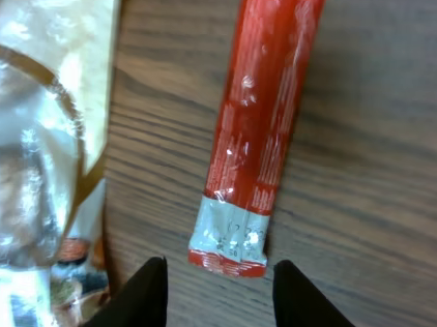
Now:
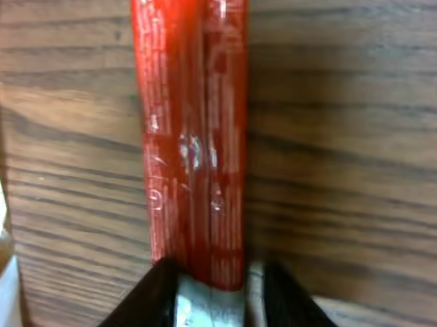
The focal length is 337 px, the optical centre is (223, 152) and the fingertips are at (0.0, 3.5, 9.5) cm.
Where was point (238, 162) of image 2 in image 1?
[289, 126]
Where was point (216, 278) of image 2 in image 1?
[255, 204]
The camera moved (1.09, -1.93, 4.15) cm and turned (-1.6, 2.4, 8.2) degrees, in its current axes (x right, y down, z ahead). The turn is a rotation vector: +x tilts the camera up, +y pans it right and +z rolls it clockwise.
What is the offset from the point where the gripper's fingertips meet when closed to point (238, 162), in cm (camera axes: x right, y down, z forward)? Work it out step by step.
Match in image 1: (289, 126)
Lens distortion: small
Without the rotation = (289, 126) rotated by (1.6, -2.4, -8.2) degrees = (270, 109)
Shift in y = 109 − 162 = -53 px
Pixels from centre = 109 − 152 = -43 px
Depth = (focal length × move down − pixels from centre × move ahead) ÷ shift = (337 × (-1.93) − (-43) × 4.15) ÷ (-53) = (-650.41 − (-178.45)) ÷ (-53) = -471.96 ÷ (-53) = 8.9 cm
Right of the camera = (x − centre x) × depth ÷ focal length = (238 − 223) × 8.9 ÷ 337 = 0.4 cm
Down from the camera = (y − centre y) × depth ÷ focal length = (162 − 152) × 8.9 ÷ 337 = 0.3 cm
Offset = (right, down, depth) − fingertips = (0.4, 0.3, 8.9) − (0.0, 3.5, 9.5) = (0.4, -3.2, -0.6) cm
Between the fingers? no
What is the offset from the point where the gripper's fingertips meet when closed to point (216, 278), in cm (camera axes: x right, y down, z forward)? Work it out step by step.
Match in image 1: (255, 204)
Lens distortion: small
Without the rotation = (255, 204) rotated by (1.6, -2.4, -8.2) degrees = (247, 190)
Shift in y = 190 − 278 = -88 px
Pixels from centre = 190 − 152 = 38 px
Depth = (focal length × move down − pixels from centre × move ahead) ÷ shift = (337 × (-1.93) − 38 × 4.15) ÷ (-88) = (-650.41 − 157.7) ÷ (-88) = -808.11 ÷ (-88) = 9.2 cm
Right of the camera = (x − centre x) × depth ÷ focal length = (216 − 223) × 9.2 ÷ 337 = -0.2 cm
Down from the camera = (y − centre y) × depth ÷ focal length = (278 − 152) × 9.2 ÷ 337 = 3.4 cm
Offset = (right, down, depth) − fingertips = (-0.2, 3.4, 9.2) − (0.0, 3.5, 9.5) = (-0.2, -0.1, -0.3) cm
Between the fingers? yes
